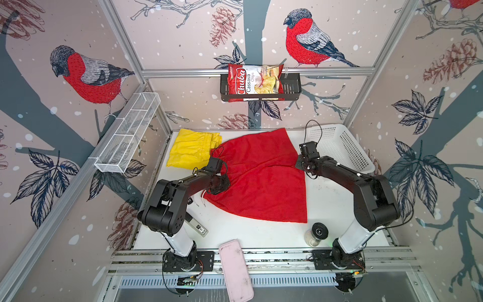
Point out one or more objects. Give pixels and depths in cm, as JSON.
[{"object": "red cassava chips bag", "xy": [247, 82], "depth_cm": 91.4}, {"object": "pink silicone case", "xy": [235, 271], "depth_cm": 70.3}, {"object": "jar with black lid", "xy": [318, 232], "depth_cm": 71.3}, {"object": "grey white remote device", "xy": [194, 224], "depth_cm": 80.5}]
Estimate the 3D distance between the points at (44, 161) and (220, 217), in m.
0.642
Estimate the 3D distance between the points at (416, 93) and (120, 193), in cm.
131.2
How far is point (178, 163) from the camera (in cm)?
104.3
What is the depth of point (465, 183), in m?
0.568
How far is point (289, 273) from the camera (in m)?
0.723
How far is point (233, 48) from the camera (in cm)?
91.1
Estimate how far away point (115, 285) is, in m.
0.697
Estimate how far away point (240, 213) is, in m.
0.873
